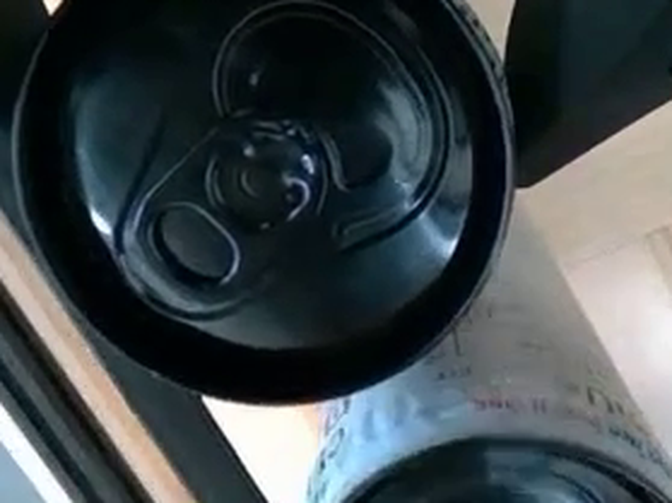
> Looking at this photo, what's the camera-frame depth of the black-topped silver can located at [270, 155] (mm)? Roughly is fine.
The camera sees the black-topped silver can located at [270, 155] at a depth of 91 millimeters.
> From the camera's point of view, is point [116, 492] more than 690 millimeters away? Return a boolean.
False
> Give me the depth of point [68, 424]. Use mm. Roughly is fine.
From the viewpoint of this photo, point [68, 424] is 322 millimeters away.
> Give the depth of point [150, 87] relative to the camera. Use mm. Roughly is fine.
Point [150, 87] has a depth from the camera of 91 millimeters.
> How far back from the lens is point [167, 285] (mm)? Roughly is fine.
The camera is separated from point [167, 285] by 96 millimeters.
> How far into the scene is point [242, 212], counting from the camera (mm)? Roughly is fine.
The camera sees point [242, 212] at a depth of 92 millimeters.
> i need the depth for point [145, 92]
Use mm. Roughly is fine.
The distance between the lens and point [145, 92] is 91 millimeters.
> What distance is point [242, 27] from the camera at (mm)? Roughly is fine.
Point [242, 27] appears at a camera distance of 90 millimeters.
